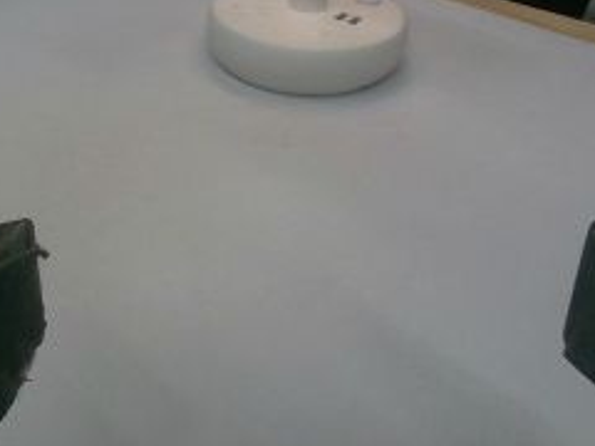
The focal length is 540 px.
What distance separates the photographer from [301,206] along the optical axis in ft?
0.752

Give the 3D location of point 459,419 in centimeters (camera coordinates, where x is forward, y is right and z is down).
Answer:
(16.5, 4.7, 5.8)

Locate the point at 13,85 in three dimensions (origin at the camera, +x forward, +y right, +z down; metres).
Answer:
(0.280, -0.156, -0.076)

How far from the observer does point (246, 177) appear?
0.241 m

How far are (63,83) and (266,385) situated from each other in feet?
0.698

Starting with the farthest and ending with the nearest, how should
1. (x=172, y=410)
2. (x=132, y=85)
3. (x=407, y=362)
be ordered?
(x=132, y=85)
(x=407, y=362)
(x=172, y=410)

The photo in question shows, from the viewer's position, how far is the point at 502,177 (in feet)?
0.848

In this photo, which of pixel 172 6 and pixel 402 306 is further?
pixel 172 6

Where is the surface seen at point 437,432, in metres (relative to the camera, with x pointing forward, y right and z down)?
(0.161, 0.040, 0.060)

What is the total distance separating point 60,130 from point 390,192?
0.525 ft

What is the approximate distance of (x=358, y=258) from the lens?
0.210 metres

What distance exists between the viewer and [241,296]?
19.1 centimetres

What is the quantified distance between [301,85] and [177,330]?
16.0cm

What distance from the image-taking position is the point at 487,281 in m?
0.209

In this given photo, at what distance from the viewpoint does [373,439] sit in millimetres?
157

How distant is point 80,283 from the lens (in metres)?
0.186

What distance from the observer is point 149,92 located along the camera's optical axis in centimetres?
28.7

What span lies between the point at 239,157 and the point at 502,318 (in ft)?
0.425

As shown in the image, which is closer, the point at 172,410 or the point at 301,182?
the point at 172,410

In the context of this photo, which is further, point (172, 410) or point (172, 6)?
point (172, 6)

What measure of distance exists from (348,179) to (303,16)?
0.382 feet

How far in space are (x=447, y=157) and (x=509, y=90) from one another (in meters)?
0.089

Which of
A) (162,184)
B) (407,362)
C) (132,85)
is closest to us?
(407,362)
